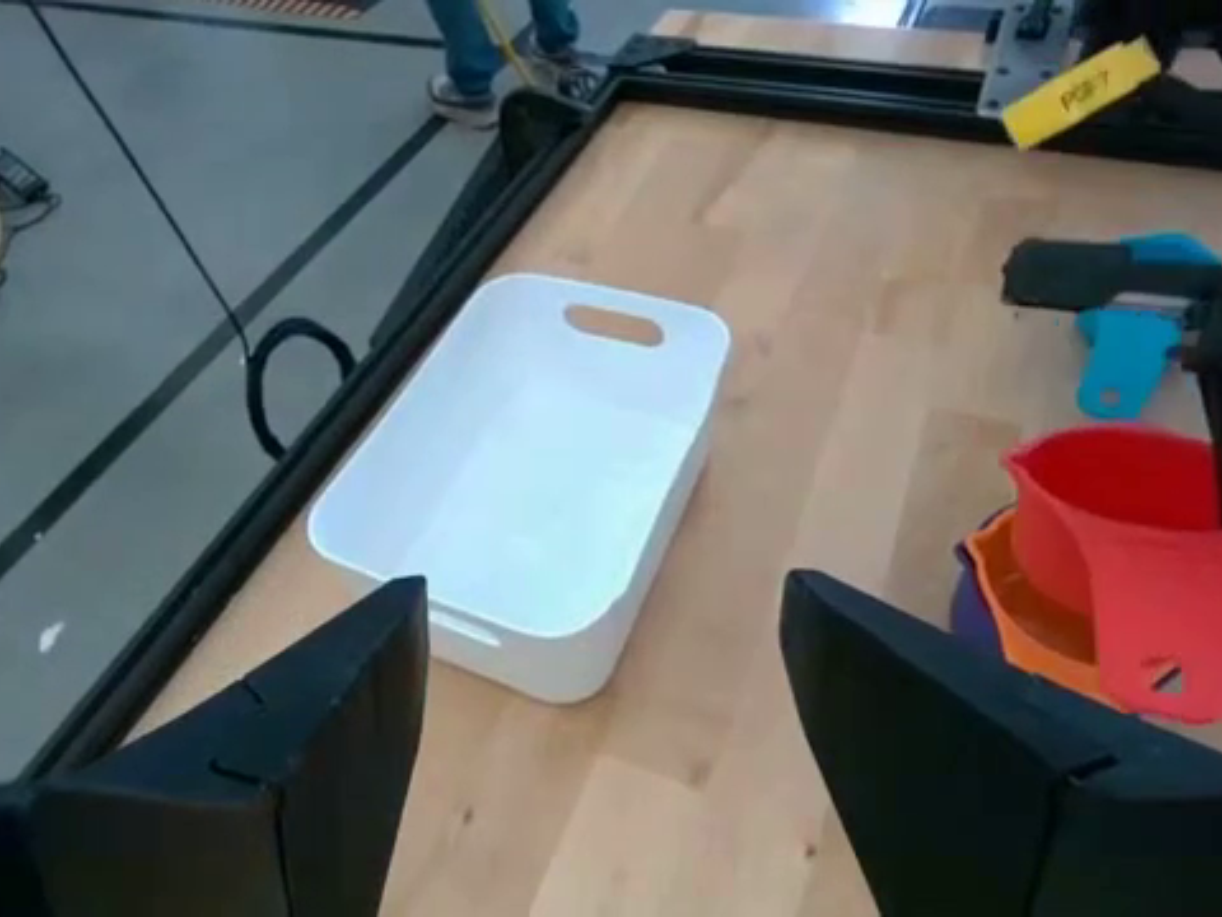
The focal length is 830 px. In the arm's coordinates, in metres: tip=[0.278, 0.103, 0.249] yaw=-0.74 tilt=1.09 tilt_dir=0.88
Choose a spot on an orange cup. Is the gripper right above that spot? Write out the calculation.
Orange cup: pixel (1027, 607)
Going straight down, the gripper lands: below the image
Offset right in the image ≈ 0.154 m
Offset up in the image ≈ 0.108 m
Image right, in the arm's axes = (cos(yaw), sin(yaw)) = (cos(-0.74), sin(-0.74)) = (0.738, -0.674)
Image up, in the arm's axes = (-sin(yaw), cos(yaw)) = (0.674, 0.738)
Move = offset right · image right + offset up · image up = 0.154 · (0.738, -0.674) + 0.108 · (0.674, 0.738) = (0.186, -0.024) m
Target = tip + move = (0.278, 0.103) + (0.186, -0.024) = (0.464, 0.079) m
Length of the move = √(0.186² + (-0.024)²) = 0.188 m
Lined up (within 0.02 m)? 0.188 ≥ 0.02, so no
